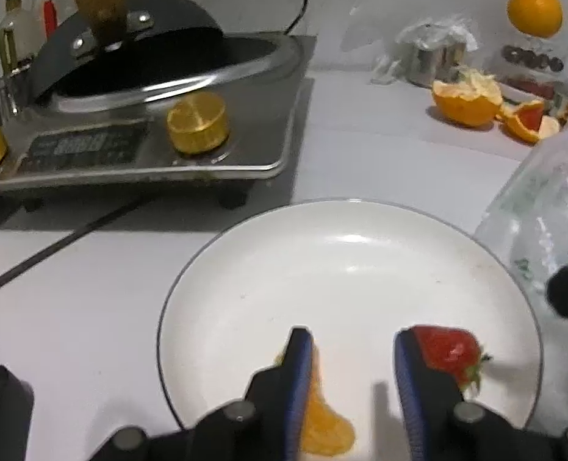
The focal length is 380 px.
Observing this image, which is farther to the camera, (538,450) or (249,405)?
(249,405)

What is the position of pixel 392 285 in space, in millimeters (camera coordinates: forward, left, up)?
(211, -63, -32)

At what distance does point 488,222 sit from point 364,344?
0.131m

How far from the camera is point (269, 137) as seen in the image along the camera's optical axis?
0.233 meters

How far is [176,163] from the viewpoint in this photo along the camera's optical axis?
0.229 metres

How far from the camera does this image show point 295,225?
23.0 cm

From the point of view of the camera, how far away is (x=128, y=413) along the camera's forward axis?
164 mm

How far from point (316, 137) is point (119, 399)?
319mm

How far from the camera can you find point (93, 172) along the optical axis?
0.236m

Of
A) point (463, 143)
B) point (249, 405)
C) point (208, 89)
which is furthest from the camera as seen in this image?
point (463, 143)

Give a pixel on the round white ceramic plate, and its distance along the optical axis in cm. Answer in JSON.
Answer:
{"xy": [353, 257], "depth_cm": 22.6}

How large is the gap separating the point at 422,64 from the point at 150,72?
16.80 inches

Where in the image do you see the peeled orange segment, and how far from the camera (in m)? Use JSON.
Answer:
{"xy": [326, 425], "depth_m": 0.136}

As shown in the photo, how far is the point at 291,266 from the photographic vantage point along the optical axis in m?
0.223

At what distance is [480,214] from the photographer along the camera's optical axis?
0.905 feet

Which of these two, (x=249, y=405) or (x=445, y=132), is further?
(x=445, y=132)

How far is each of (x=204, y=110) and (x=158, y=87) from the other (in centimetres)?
10.1

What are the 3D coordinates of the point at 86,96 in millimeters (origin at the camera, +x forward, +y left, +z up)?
(295, 186, 123)

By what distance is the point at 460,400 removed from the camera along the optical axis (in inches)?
2.94
